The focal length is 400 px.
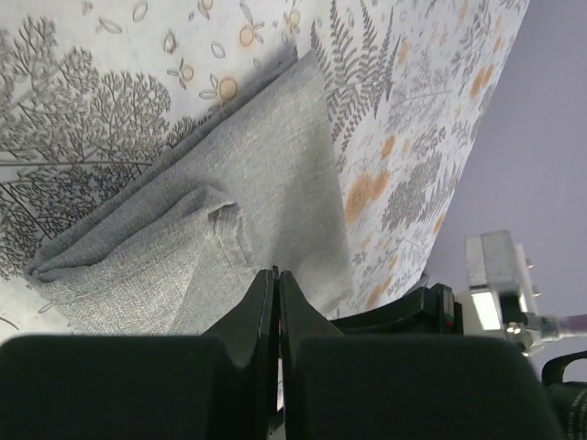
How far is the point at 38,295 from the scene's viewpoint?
0.144 m

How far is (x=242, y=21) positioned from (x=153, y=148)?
67 mm

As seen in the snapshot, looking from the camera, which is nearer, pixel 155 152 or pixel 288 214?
pixel 155 152

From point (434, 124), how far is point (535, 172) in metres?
0.321

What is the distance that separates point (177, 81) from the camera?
6.13 inches

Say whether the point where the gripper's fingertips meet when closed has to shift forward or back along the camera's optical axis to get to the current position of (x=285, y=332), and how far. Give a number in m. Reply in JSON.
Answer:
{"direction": "back", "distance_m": 0.064}

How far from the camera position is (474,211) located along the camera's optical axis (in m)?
0.720

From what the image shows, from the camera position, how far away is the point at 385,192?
0.400 m

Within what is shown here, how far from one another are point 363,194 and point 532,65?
0.448m

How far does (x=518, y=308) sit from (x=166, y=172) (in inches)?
6.83

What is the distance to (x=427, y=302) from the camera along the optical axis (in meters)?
0.244

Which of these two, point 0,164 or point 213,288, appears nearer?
point 0,164

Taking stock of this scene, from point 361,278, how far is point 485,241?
9.78 inches

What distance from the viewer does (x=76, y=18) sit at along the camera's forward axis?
4.65 inches

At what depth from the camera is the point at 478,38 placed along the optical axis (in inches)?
17.08

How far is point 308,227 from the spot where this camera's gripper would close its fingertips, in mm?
128

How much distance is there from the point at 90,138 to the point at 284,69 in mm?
104

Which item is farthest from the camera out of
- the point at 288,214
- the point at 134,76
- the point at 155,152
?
the point at 288,214

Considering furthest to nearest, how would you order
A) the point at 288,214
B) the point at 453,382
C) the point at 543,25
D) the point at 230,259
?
the point at 543,25, the point at 288,214, the point at 230,259, the point at 453,382

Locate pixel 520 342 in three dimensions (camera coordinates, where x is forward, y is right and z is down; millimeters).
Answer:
(194, 111, 60)

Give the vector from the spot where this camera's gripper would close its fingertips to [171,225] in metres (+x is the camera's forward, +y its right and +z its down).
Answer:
(0.002, -0.040, -0.018)

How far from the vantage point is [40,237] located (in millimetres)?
136

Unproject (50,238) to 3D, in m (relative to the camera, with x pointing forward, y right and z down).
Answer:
(0.140, -0.088, 0.007)

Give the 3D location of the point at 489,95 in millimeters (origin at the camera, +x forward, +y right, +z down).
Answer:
(575, 282, -179)

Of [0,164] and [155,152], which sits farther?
[155,152]

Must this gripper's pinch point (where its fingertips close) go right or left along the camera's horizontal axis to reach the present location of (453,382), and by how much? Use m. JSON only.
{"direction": "right", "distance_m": 0.019}

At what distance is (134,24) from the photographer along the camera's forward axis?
133mm
